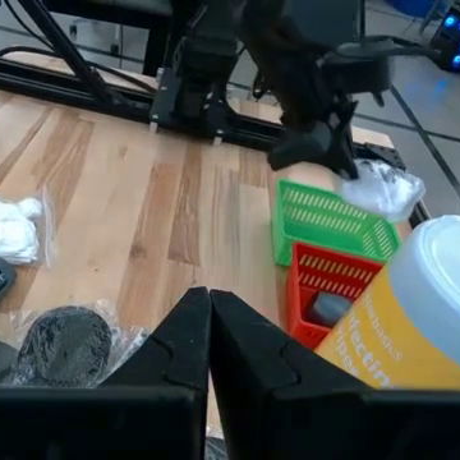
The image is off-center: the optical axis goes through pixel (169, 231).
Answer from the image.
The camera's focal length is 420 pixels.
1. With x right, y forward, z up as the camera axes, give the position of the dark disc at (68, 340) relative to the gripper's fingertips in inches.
-3.9, 10.1, -3.0
